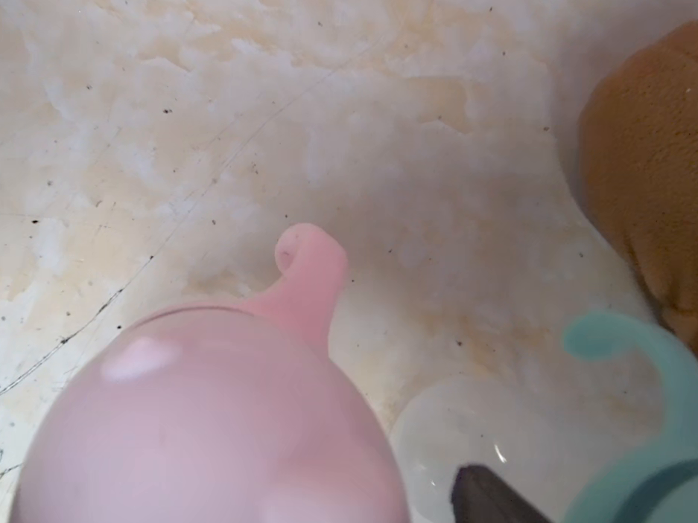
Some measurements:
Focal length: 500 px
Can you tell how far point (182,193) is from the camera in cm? 24.0 centimetres
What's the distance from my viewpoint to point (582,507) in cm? 15.7 centimetres
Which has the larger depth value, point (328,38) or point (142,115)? point (328,38)
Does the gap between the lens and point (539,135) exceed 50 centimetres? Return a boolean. false
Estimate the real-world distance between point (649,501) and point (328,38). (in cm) 22.6 centimetres
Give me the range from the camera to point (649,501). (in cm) 14.5 centimetres
